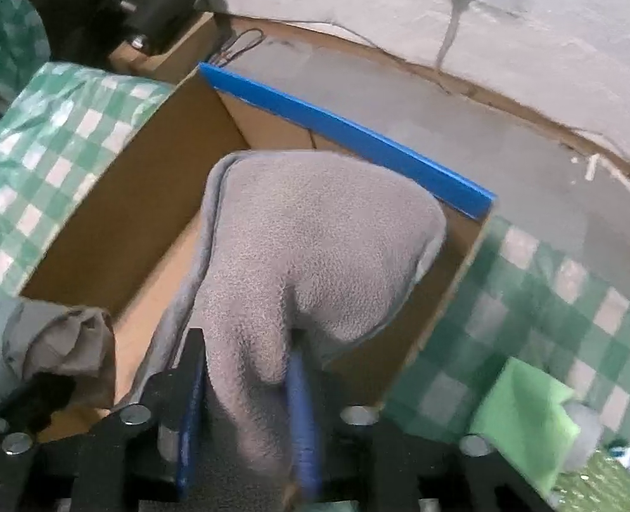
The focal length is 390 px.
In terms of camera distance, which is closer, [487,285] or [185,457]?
[185,457]

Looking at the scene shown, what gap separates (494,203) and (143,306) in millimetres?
281

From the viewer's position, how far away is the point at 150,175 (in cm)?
27.0

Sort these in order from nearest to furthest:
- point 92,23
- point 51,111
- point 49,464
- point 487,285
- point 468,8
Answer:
point 49,464, point 487,285, point 51,111, point 468,8, point 92,23

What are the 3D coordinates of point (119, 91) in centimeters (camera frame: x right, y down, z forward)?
(-22.2, -19.4, 38.6)

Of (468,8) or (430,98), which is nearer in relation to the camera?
(468,8)

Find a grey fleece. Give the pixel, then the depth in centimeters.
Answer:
(312, 252), 11.1 centimeters

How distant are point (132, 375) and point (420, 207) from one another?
278mm

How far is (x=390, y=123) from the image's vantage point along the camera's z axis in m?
0.784

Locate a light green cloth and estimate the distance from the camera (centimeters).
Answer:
[521,417], 24.9 centimeters

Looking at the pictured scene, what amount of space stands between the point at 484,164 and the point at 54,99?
76.6 cm

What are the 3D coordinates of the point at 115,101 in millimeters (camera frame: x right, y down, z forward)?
(-226, -182, 386)

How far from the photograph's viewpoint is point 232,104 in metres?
0.281

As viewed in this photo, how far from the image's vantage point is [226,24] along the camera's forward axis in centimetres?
89.6

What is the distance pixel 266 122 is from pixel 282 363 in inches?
8.58

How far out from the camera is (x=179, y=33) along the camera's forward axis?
773 mm

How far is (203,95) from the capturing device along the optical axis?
0.886ft

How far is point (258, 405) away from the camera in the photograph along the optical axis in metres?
0.092

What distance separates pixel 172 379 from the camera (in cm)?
8.5

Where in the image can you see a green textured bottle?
(597,493)
